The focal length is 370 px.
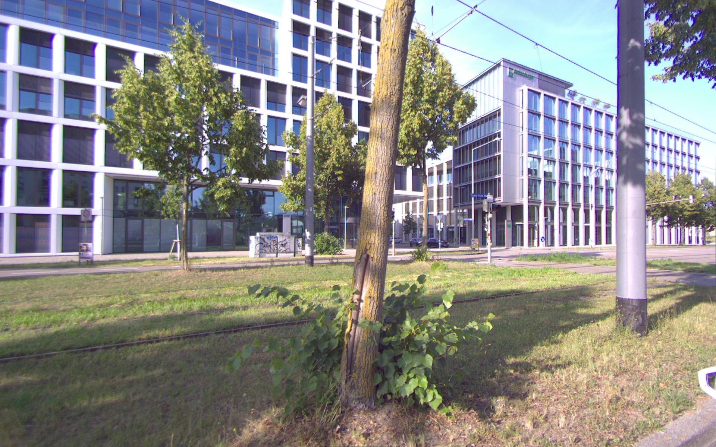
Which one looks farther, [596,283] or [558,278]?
[558,278]

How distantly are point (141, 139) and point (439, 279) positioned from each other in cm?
987

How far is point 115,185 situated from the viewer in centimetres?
3254

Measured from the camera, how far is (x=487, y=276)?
10.9m

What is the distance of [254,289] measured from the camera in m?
8.82

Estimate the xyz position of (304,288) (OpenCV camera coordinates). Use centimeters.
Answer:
(-132, 142, 867)

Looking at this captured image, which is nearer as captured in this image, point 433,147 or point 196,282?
point 196,282

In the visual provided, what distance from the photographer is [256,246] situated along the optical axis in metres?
23.7

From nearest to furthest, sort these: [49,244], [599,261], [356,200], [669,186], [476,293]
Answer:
[356,200] < [476,293] < [599,261] < [49,244] < [669,186]

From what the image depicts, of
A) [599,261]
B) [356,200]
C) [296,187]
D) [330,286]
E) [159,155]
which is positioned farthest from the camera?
[296,187]

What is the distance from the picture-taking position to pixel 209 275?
37.4 ft

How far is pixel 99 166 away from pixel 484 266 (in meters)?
31.3

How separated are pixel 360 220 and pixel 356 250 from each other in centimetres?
22

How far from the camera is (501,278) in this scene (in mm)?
10635

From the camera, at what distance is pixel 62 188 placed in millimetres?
29004

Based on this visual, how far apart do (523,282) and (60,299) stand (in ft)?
35.0

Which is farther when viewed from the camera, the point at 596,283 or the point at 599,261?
the point at 599,261

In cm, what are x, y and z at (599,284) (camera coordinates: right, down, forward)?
(629, 147, 968)

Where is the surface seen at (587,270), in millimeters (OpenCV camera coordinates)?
(7576, 1438, 12238)

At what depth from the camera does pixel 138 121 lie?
1080cm

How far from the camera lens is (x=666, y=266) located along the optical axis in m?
14.2

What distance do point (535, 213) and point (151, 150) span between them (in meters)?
65.5

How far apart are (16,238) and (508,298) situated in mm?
35153
